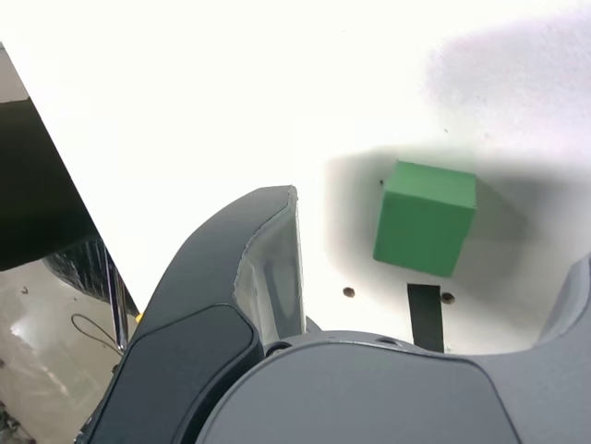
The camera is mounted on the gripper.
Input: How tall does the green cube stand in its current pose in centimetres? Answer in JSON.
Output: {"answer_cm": 4}
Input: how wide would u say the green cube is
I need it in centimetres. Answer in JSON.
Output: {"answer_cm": 4}
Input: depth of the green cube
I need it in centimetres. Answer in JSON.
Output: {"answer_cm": 16}
